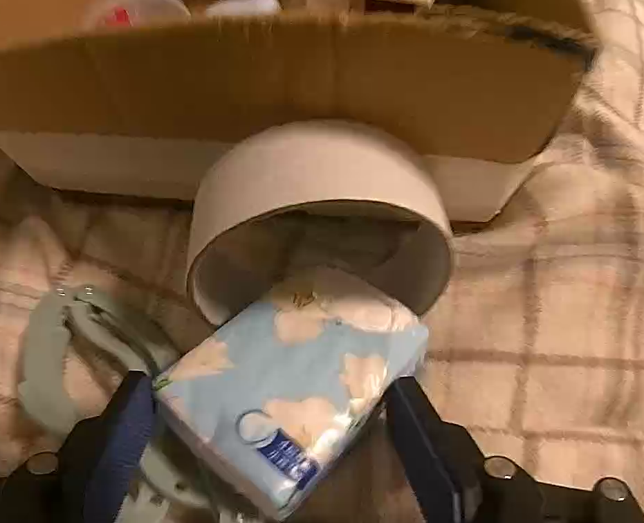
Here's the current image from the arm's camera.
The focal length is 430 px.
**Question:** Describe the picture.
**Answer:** A gripper's dark fingers are on either side of a small floral packet on plaid fabric, in front of a white ring and a cardboard box.

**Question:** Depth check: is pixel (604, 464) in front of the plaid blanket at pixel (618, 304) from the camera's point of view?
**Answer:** Yep.

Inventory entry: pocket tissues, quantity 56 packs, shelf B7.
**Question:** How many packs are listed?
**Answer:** 56 packs

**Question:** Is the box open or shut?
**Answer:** The box is open, with some items visible inside it.

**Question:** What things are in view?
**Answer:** A cardboard box, a white ring, a floral light blue packet, a pale green plastic object, a plaid cloth and two dark gripper fingers are in view.

